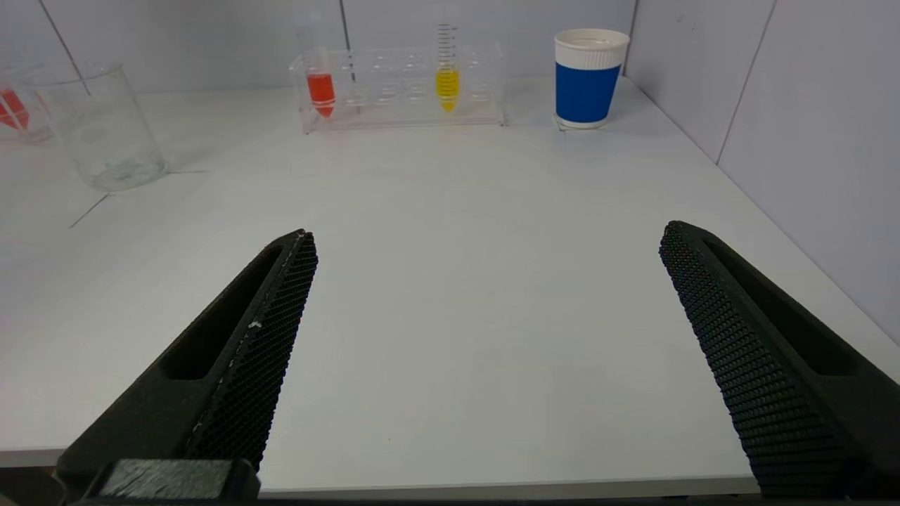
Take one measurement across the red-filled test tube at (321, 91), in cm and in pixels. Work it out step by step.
Actual span ≈ 4.8 cm
Endpoints: (318, 73), (326, 117)
Span in the image = √((326 - 318)² + (117 - 73)²) = 45 px
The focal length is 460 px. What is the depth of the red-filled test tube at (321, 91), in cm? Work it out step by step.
Distance from the camera = focal length · actual span / span in the image = 460 · 4.8 / 45 = 49.1 cm
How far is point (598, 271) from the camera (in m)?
0.324
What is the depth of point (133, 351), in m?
0.281
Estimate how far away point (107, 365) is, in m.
0.272
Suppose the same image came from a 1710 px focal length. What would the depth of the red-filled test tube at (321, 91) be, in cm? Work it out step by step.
Distance from the camera = focal length · actual span / span in the image = 1710 · 4.8 / 45 = 182.4 cm
